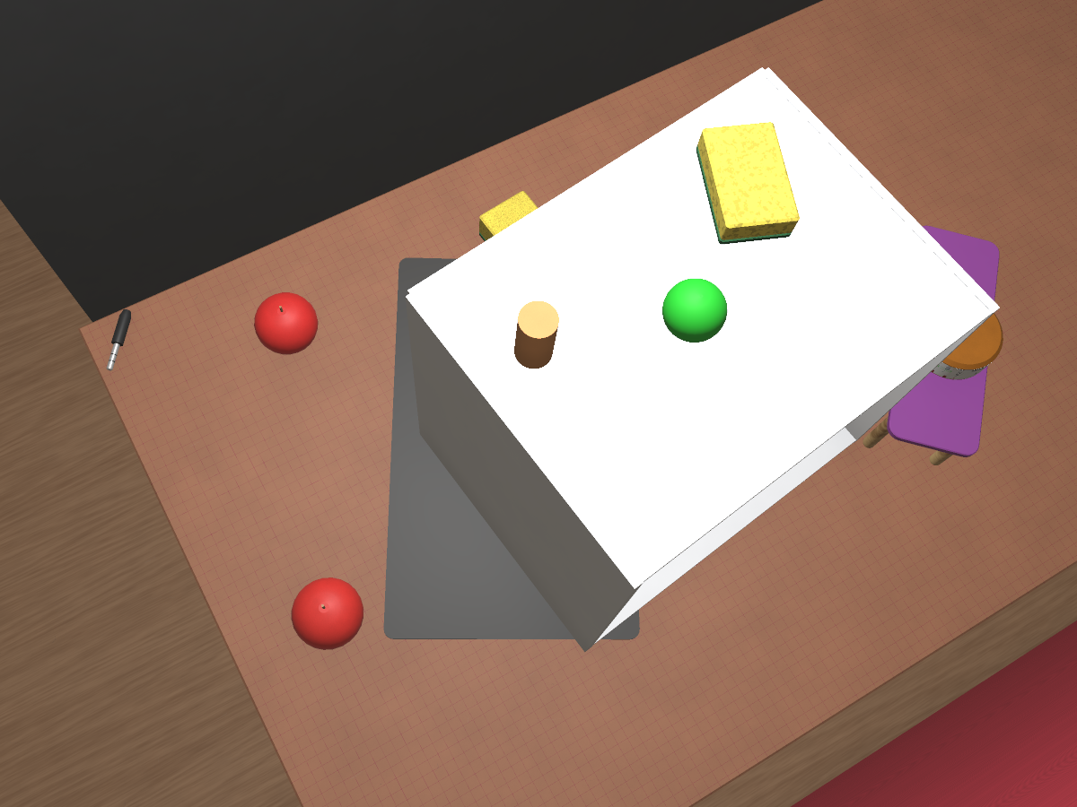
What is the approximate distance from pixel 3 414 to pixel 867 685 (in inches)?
56.33

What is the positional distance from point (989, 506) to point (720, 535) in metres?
0.297

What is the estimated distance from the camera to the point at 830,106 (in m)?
1.312

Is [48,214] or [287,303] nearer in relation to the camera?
[287,303]

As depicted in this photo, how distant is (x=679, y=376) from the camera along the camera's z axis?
0.816 m

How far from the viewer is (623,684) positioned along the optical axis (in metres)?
1.050

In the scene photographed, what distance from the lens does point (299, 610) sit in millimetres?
1000

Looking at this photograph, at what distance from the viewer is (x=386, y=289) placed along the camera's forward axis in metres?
1.184

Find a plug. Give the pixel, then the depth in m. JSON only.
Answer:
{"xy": [119, 336], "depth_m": 1.130}

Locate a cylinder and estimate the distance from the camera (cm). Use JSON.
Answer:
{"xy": [536, 334], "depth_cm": 75.8}

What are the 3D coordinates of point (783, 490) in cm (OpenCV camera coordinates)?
(25.5, 9.1, 112.1)

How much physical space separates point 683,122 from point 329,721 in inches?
25.04

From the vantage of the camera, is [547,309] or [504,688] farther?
[504,688]

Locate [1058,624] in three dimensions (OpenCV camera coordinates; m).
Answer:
(0.859, 0.365, 1.776)

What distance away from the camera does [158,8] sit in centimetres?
102.8

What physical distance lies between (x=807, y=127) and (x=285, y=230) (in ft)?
2.655

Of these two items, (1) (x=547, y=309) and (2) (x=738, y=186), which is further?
(2) (x=738, y=186)

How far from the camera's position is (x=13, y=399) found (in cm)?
179.0

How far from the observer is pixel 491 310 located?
82.5cm
